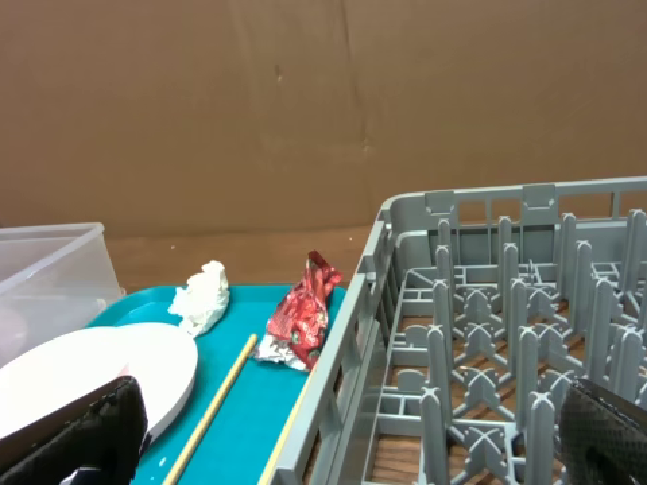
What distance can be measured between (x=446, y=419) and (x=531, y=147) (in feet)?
1.268

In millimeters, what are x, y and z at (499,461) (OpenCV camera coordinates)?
(103, 128, 248)

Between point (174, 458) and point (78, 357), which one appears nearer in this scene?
point (174, 458)

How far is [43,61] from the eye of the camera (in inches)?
27.33

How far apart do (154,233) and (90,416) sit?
2.465 ft

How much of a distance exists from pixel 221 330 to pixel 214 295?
0.038 meters

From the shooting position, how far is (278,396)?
36.2cm

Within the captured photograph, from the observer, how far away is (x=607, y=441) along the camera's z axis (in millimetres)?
76

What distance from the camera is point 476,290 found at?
384mm

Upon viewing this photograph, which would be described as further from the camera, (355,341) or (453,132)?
(453,132)

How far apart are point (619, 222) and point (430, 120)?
0.841 feet

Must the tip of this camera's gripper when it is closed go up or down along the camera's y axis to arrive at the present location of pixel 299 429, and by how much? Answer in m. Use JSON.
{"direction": "down", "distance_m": 0.051}

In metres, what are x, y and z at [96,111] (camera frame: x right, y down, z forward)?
(-0.355, -0.206, 0.704)

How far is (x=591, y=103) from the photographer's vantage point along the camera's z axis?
0.490 m

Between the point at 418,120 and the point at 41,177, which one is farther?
the point at 41,177

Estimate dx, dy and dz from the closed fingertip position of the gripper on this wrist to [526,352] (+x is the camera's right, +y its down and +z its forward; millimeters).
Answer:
(109, 28, 146)

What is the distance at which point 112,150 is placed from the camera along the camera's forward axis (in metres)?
0.730

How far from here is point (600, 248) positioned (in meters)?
0.392

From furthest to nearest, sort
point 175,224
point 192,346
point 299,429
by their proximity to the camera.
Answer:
point 175,224, point 192,346, point 299,429

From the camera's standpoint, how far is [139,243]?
0.765 m

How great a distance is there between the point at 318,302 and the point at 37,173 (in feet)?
2.172

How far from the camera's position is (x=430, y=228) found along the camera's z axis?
1.457 ft

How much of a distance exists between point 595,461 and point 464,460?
220 millimetres

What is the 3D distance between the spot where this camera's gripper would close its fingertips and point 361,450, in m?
0.200

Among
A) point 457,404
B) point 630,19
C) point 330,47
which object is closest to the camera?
point 457,404

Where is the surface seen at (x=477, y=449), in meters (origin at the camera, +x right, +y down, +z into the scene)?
(0.090, 0.121, 0.250)

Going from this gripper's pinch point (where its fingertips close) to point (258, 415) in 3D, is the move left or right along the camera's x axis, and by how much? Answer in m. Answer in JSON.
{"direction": "left", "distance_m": 0.057}
